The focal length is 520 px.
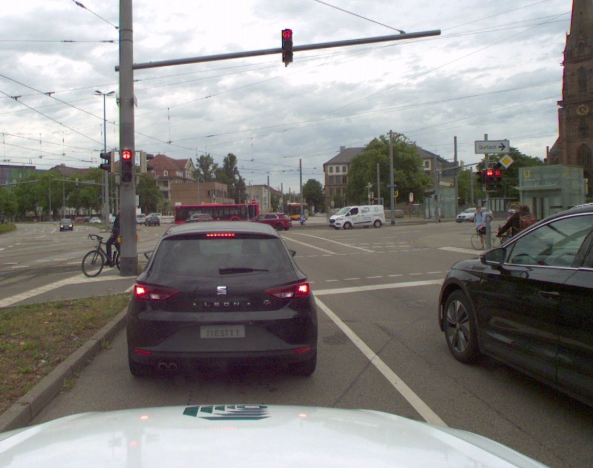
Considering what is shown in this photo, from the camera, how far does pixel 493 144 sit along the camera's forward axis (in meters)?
21.1

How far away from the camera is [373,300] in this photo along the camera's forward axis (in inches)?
368

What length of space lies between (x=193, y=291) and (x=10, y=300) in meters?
6.57

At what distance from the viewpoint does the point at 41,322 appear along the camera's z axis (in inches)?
254

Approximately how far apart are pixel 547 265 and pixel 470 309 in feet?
3.88

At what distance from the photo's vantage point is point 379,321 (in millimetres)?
7629

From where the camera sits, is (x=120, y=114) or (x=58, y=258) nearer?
(x=120, y=114)

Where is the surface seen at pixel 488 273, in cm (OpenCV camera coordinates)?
(167, 34, 500)

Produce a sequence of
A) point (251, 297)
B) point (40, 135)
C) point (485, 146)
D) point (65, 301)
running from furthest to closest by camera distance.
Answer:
1. point (40, 135)
2. point (485, 146)
3. point (65, 301)
4. point (251, 297)

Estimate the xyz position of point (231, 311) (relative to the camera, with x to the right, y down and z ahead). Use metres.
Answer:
(-0.56, 0.63, 4.24)

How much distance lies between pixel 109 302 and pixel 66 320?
1.28 meters

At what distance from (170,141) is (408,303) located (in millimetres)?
21153

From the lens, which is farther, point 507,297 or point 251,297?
point 507,297

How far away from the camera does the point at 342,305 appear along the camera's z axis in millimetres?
8789

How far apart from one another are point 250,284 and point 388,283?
25.2 ft

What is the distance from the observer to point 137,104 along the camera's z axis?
12926 millimetres

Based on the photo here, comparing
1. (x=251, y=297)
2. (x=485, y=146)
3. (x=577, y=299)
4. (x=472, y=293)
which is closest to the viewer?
(x=577, y=299)

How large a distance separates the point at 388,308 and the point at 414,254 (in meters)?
12.2

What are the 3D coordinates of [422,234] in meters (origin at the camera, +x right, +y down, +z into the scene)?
(7.33, -0.01, 33.23)

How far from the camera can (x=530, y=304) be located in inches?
170

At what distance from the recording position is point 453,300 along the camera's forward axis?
18.6ft

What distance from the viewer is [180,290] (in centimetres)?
421

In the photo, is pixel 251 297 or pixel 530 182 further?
pixel 530 182
